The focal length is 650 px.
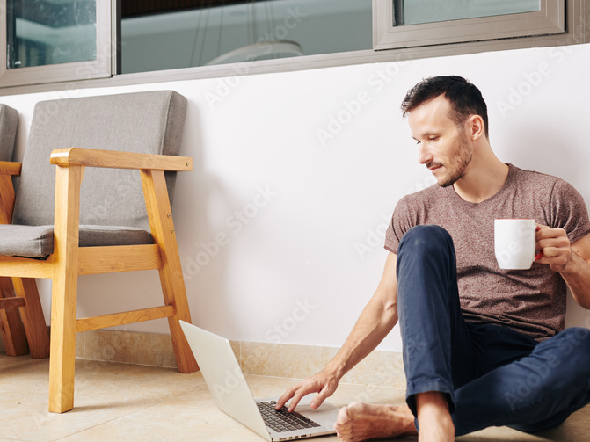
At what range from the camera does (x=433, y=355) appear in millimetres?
1103

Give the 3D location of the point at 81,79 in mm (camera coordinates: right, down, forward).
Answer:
(-778, -515, 2400)

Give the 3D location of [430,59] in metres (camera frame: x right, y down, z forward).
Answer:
(0.38, -0.45, 1.81)

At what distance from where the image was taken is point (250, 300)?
2.03 m

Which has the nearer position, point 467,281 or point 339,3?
point 467,281

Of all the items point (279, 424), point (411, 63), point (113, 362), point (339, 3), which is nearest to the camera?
point (279, 424)

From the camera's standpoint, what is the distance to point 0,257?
1.69 m

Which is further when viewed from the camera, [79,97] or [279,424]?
[79,97]

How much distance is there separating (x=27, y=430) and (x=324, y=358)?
2.72 feet

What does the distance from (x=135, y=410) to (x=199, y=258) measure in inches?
24.4

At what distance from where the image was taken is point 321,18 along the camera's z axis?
6.25m

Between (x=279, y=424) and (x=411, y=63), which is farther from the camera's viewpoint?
(x=411, y=63)

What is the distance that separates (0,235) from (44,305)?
29.8 inches

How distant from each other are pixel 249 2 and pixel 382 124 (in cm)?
448

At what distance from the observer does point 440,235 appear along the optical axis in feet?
4.05

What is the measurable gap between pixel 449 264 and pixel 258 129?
960mm

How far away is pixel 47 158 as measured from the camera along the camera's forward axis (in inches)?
85.2

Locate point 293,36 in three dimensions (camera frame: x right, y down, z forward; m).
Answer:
(-0.02, -1.77, 6.31)

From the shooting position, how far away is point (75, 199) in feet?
5.29

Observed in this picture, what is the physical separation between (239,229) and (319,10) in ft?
15.2

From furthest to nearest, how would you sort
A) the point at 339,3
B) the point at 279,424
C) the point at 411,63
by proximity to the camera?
the point at 339,3 > the point at 411,63 > the point at 279,424

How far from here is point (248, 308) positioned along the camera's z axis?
203 centimetres

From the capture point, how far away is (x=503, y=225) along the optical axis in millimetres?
1108
